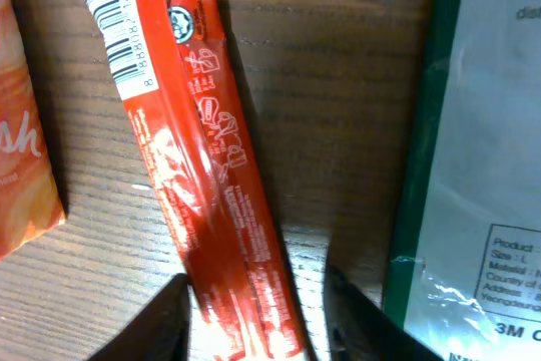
[request] how much to move the arm left or right and up or down so it lines up with the barcode at (125, 61)
Options: 0.029 meters to the right; 0.065 meters up | 0.029 meters to the right; 0.065 meters down | 0.029 meters to the left; 0.065 meters up | 0.029 meters to the left; 0.065 meters down
[reply] 0.029 meters to the left; 0.065 meters up
[request] how much to move the arm left or right and up or down so it lines up with the slim red stick packet at (165, 44)
Options: 0.019 meters to the left; 0.068 meters down | 0.019 meters to the left; 0.068 meters up
[reply] 0.019 meters to the left; 0.068 meters up
[request] How much more forward travel do the fingers need to be level with the barcode at (125, 61), in m?
[reply] 0.009 meters
[request] How far does the hand need to go straight ahead to be even with the slim red stick packet at (165, 44), in m?
[reply] 0.008 meters
